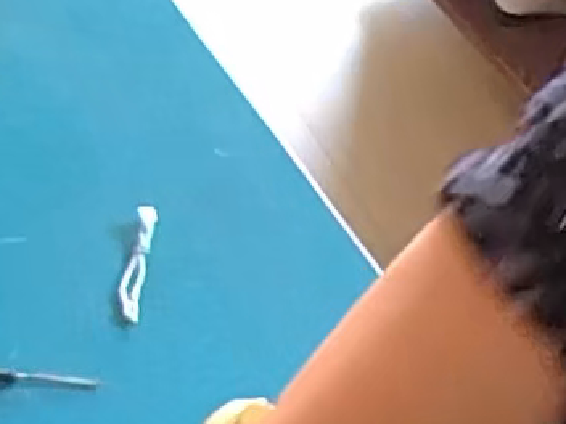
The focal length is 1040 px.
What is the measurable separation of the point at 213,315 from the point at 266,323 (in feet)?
0.103

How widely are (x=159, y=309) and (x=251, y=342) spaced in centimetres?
5.7

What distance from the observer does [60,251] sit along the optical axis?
2.034 ft

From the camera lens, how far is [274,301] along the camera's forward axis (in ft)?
2.019

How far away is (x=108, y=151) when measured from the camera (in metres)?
0.661

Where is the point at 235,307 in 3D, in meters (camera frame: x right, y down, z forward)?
(-0.028, 0.056, 0.612)

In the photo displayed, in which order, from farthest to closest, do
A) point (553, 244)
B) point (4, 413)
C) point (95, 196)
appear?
point (95, 196)
point (4, 413)
point (553, 244)

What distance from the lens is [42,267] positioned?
0.612m

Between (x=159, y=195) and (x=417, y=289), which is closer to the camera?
(x=417, y=289)

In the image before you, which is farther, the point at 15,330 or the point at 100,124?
the point at 100,124

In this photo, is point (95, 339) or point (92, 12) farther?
point (92, 12)

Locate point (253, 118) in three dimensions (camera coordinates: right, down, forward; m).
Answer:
(-0.020, -0.063, 0.689)

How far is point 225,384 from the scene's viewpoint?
0.591m

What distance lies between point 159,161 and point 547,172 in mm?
373

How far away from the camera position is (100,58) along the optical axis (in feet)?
2.290

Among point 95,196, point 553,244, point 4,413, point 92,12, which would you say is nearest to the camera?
point 553,244

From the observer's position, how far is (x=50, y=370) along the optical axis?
1.896ft

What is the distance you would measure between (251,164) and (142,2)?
0.149 m

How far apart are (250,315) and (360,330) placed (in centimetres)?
27.7

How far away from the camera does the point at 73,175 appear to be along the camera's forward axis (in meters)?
0.650

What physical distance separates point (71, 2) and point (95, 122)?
0.101 m

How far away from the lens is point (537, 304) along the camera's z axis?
32.5 cm

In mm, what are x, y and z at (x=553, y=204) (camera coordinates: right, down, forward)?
(85, -2, 321)
